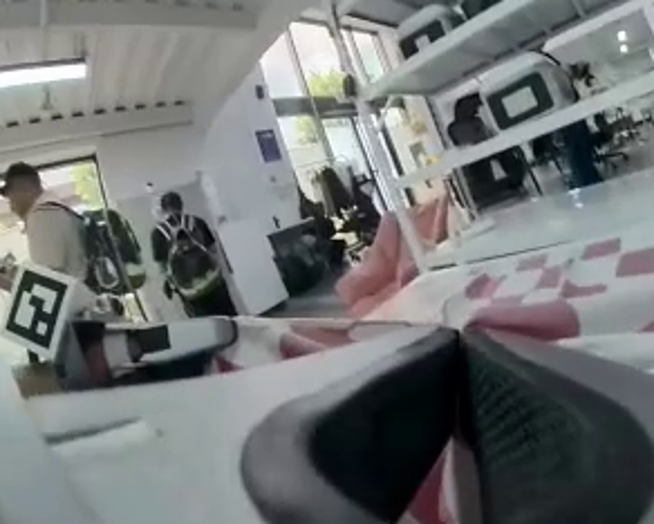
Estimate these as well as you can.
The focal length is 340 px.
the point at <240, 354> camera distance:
0.31 metres
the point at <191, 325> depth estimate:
0.29 metres
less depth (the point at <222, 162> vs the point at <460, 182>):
the point at <460, 182>
